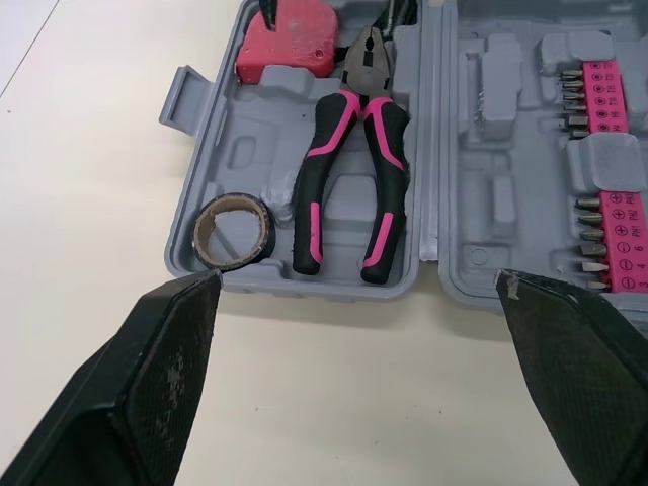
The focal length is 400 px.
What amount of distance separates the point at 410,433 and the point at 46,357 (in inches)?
7.25

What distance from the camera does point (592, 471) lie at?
6.7 centimetres

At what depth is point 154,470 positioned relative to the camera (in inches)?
2.46

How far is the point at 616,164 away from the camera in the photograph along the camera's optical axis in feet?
0.58

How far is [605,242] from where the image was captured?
16.8cm

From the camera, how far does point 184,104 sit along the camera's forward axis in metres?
0.21

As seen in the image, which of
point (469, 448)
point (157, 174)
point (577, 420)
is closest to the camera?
point (577, 420)

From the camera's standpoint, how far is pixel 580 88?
0.661ft

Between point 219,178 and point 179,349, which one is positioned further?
point 219,178

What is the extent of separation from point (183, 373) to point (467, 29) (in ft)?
0.84

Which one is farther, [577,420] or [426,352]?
[426,352]

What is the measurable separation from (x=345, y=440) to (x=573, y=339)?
122 millimetres

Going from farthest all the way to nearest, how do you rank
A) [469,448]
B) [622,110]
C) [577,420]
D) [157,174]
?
[157,174] > [622,110] > [469,448] > [577,420]

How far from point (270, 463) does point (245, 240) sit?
101 millimetres

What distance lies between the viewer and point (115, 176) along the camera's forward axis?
9.53 inches

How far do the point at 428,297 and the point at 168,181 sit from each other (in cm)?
16.2

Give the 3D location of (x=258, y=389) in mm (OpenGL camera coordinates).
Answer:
(-31, -65, -180)

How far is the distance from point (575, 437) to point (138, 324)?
0.08 metres

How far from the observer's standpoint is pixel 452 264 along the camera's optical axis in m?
0.17

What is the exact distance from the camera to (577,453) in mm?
70

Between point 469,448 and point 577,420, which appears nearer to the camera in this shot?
point 577,420

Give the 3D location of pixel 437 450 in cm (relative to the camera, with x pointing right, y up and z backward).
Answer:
(4.5, -8.3, -16.2)

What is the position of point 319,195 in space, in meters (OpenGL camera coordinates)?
(-0.004, 0.024, -0.197)
